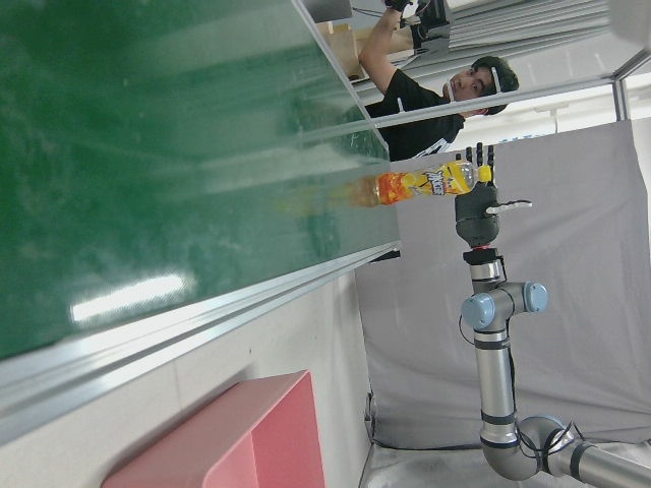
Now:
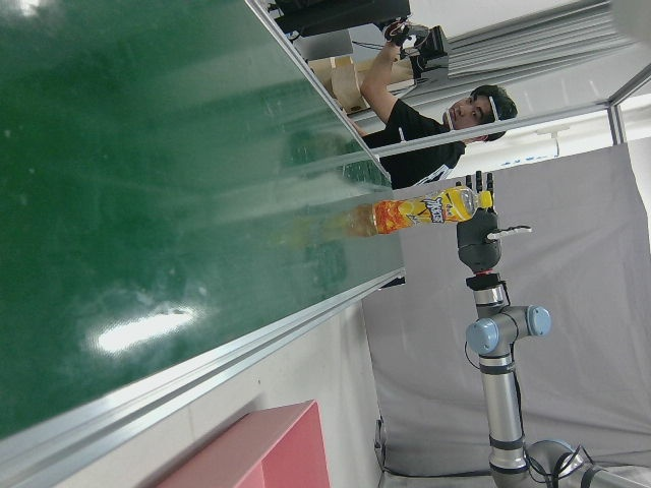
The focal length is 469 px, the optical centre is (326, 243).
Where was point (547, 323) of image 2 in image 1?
[544, 300]
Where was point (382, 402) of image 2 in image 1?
[374, 375]
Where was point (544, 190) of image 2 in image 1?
[545, 165]
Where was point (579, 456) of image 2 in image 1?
[570, 433]
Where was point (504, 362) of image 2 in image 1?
[498, 337]
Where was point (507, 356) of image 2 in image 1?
[502, 331]
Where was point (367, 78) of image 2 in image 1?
[366, 47]
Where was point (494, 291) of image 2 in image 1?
[491, 266]
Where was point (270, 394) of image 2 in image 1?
[261, 364]
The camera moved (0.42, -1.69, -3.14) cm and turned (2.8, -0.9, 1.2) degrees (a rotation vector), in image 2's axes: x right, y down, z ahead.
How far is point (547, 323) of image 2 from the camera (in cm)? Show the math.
In image 1: (544, 300)
Lens distortion: small
Without the rotation = (544, 300) rotated by (-2.8, 0.9, -1.2) degrees = (556, 319)
Disparity in x = 556 − 547 = 9 px, too small to triangulate
Depth by eye ≈ 113.4 cm
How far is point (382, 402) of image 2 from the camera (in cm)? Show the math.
In image 1: (374, 375)
Lens distortion: small
Without the rotation = (374, 375) rotated by (-2.8, 0.9, -1.2) degrees = (385, 399)
Disparity in x = 385 − 382 = 3 px, too small to triangulate
Depth by eye ≈ 165.1 cm
